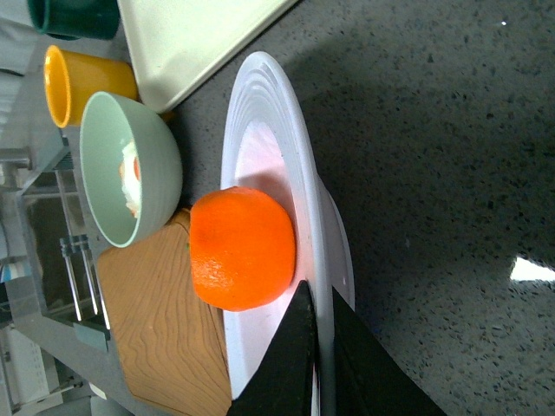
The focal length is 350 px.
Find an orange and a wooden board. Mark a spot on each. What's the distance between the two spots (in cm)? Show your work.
Orange: pixel (241, 238), depth ≈ 15.3 cm
Wooden board: pixel (168, 334), depth ≈ 37.8 cm
Gap across the image ≈ 16.1 cm
Depth gap = 37.8 − 15.3 = 22.5 cm
Distance = √(gap across the image² + depth gap²) = √(16.1² + 22.5²) = 27.7 cm
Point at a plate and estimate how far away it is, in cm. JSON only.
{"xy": [269, 158], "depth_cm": 18.0}
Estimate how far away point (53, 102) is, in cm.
35.8
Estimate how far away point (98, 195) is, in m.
0.354
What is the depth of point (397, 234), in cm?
17.7
